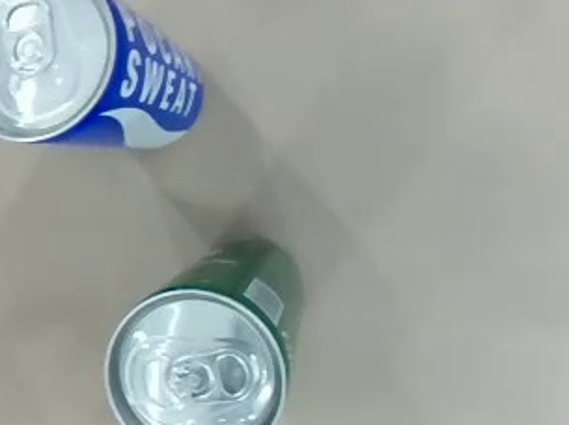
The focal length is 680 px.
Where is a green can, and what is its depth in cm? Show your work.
Pixel: (200, 360)
Edge pixels: (116, 333), (291, 362)
Apparent size = √((291 - 116)² + (362 - 333)²) = 177 px
Physical size ≈ 5.0 cm
Distance from the camera = focal length · physical size / apparent size = 680 · 5.0 / 177 = 19.2 cm
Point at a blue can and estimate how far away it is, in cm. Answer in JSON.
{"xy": [55, 62], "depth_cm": 17.6}
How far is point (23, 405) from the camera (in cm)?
33.9
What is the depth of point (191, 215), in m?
0.309
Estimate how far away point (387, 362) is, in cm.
31.3
